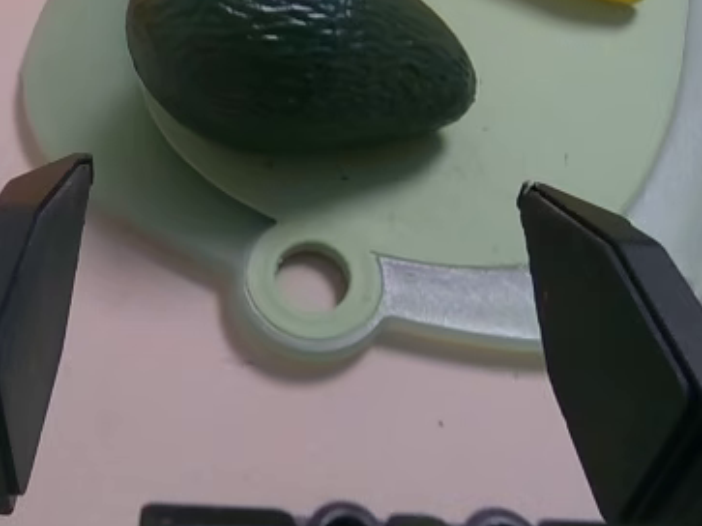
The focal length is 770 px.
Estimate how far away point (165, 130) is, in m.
0.21
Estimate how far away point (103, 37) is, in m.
0.24
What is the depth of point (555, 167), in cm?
21.6
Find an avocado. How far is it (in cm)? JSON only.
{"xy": [271, 37], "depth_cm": 17.3}
